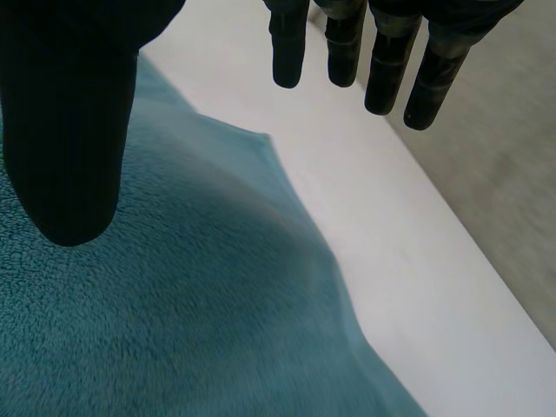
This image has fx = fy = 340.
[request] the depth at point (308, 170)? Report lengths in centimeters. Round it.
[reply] 46 cm
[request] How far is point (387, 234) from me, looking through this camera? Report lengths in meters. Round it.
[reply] 0.46 m
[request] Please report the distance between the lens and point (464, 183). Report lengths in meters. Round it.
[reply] 0.60 m
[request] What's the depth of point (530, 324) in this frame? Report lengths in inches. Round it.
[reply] 20 in
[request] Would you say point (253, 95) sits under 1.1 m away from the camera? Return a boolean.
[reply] true
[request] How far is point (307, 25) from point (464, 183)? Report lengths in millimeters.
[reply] 542 mm
